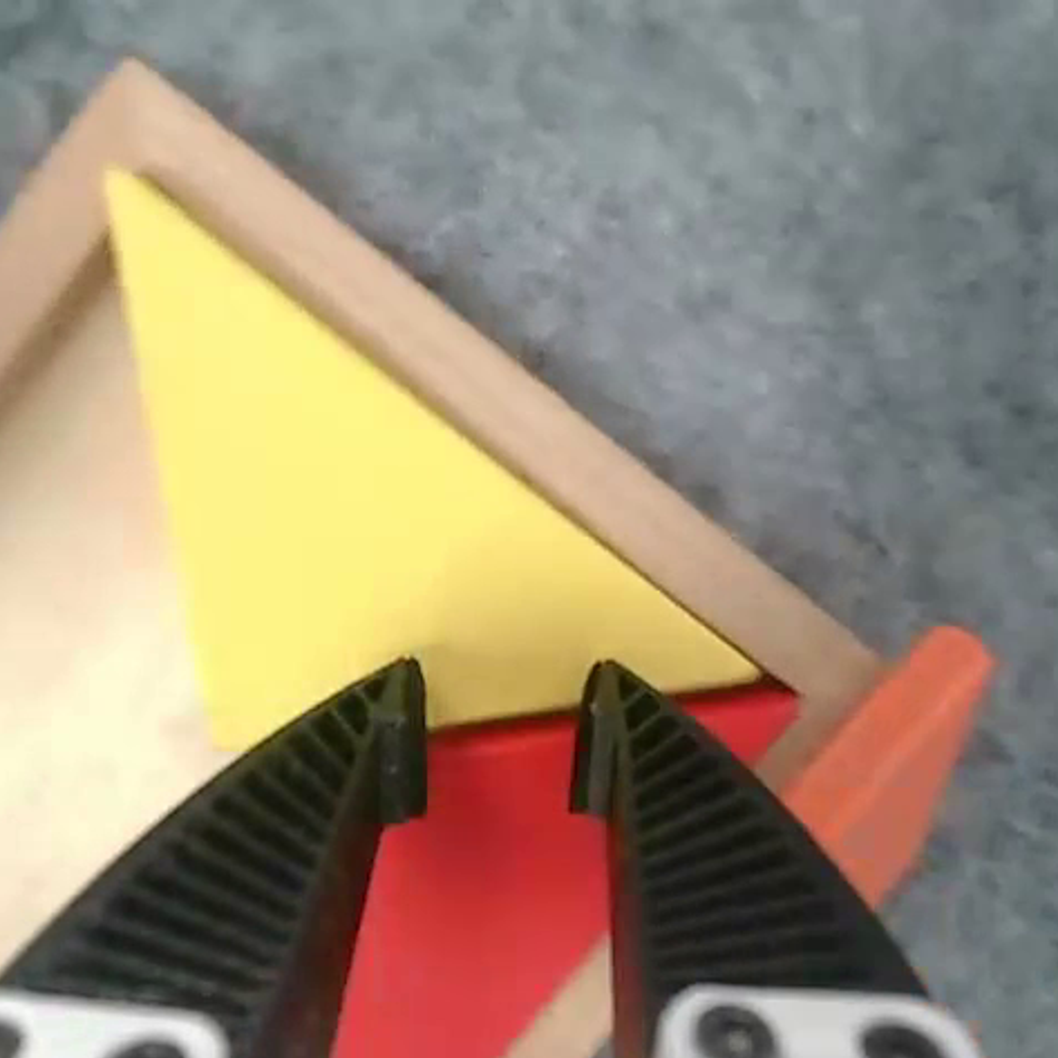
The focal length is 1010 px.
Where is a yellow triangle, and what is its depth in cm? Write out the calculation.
Pixel: (350, 537)
Opposite edges: (208, 707), (438, 417)
Size in pixels = √((438 - 208)² + (707 - 417)²) = 370 px
Real size ≈ 4.7 cm
Depth = focal length × real size / size in pixels = 1010 × 4.7 / 370 = 12.8 cm
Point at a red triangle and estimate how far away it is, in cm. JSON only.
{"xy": [488, 904], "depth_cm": 12.9}
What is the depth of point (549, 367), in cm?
13.0
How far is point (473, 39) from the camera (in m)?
0.12
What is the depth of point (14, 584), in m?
0.13
